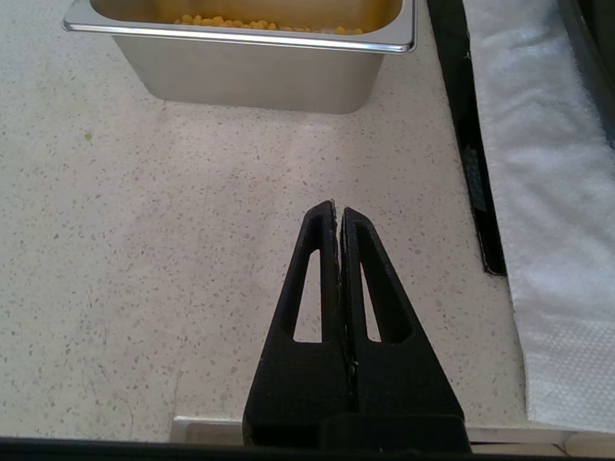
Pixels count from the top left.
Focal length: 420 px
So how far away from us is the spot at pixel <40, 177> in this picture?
33.0 cm

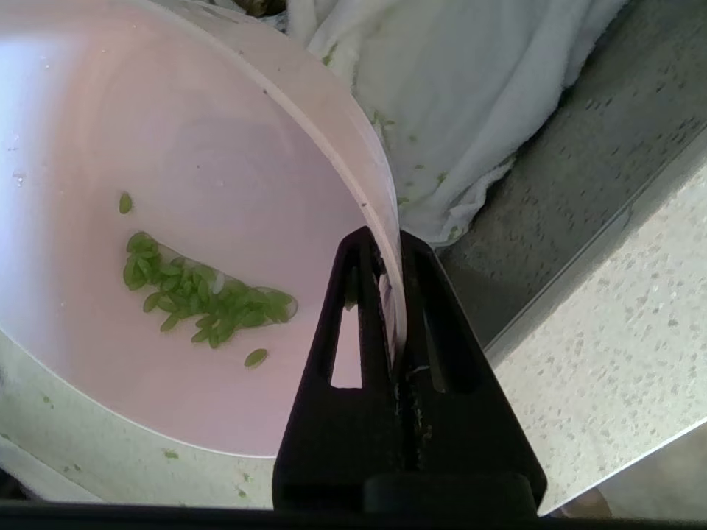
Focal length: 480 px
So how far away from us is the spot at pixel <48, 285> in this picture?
16.4 cm

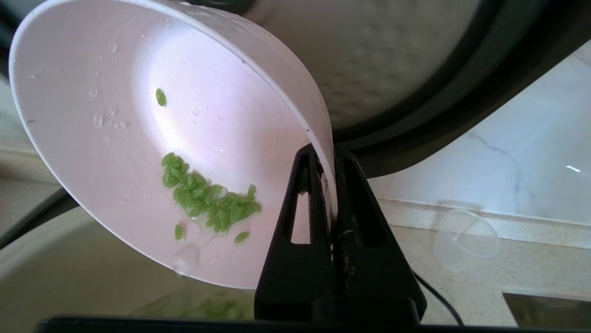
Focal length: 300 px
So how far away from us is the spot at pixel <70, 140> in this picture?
14.9 cm

